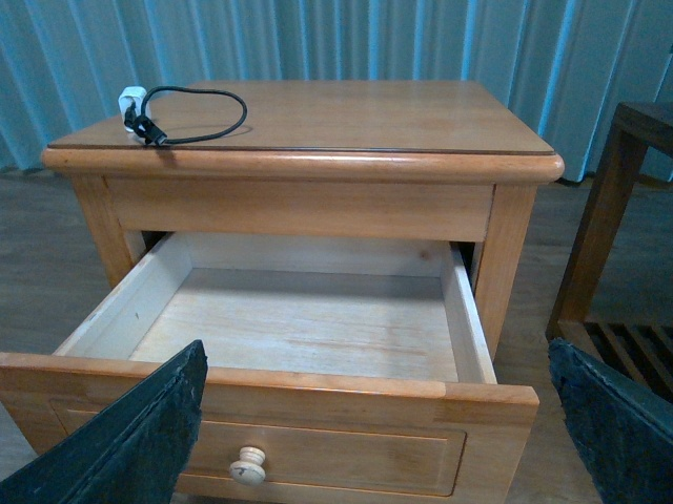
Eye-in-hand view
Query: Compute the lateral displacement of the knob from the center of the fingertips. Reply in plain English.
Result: 69 millimeters to the left, approximately.
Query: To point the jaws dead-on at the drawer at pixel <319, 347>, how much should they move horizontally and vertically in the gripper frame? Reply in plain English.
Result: Shift 27 millimeters to the left and 227 millimeters down.
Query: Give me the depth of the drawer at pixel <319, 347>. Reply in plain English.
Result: It's about 433 millimeters away.
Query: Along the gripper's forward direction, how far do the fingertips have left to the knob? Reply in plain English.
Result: 93 millimeters along the approach axis.
